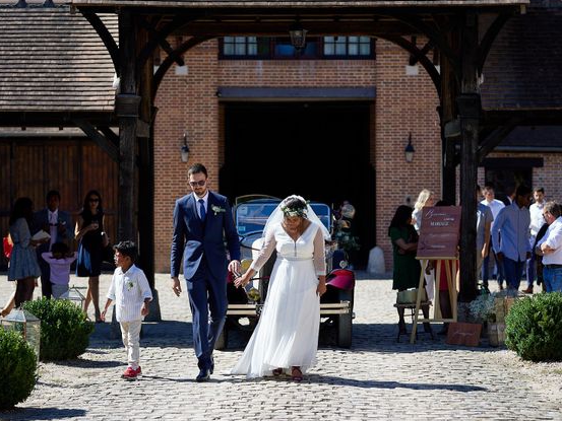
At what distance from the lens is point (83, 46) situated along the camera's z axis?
18873 millimetres

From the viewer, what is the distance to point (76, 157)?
3274 cm

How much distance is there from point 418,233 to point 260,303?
3195 mm

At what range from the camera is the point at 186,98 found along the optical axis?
105 ft

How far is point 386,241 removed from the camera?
105 feet

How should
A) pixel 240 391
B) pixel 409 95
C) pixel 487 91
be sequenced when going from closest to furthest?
pixel 240 391 < pixel 487 91 < pixel 409 95

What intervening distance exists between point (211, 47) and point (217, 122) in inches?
72.6

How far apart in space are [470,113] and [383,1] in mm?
1950

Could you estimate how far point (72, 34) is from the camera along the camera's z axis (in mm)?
19124

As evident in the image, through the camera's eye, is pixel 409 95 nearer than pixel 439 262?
No

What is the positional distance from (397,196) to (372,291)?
655 centimetres

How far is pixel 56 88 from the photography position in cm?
1800

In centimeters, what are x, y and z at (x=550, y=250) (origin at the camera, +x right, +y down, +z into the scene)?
(361, 53, 1742)

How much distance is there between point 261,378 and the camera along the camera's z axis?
41.9 ft

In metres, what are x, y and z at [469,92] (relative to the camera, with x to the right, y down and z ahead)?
(2.53, -1.59, 17.47)

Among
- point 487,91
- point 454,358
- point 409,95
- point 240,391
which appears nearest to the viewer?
point 240,391

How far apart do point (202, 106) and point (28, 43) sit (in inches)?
512

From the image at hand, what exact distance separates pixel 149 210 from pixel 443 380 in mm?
8755

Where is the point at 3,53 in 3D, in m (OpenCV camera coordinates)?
(-4.02, -2.28, 18.86)

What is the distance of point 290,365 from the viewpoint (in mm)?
12601

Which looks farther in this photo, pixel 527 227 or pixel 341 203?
pixel 341 203

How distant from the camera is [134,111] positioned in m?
17.4

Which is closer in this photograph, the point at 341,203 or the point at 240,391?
the point at 240,391
